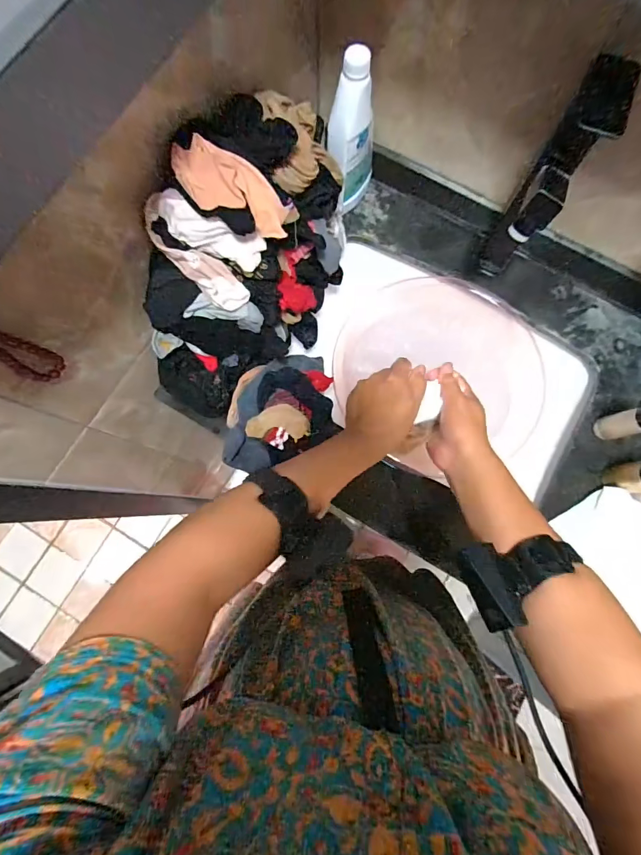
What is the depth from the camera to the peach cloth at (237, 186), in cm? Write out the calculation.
Edges: (170, 156), (286, 218)
True size parallel to the image plane ≈ 13.2 cm
Size in the image = √((286 − 170)² + (218 − 156)²) = 132 px
Focal length ≈ 390 px
Distance = focal length × true size ÷ size in the image = 390 × 13.2 ÷ 132 = 39.0 cm
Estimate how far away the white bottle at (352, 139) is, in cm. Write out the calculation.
Edges: (349, 46), (349, 211)
True size parallel to the image plane ≈ 23.3 cm
Size in the image = 211 − 46 = 165 px
Distance = focal length × true size ÷ size in the image = 390 × 23.3 ÷ 165 = 55.1 cm
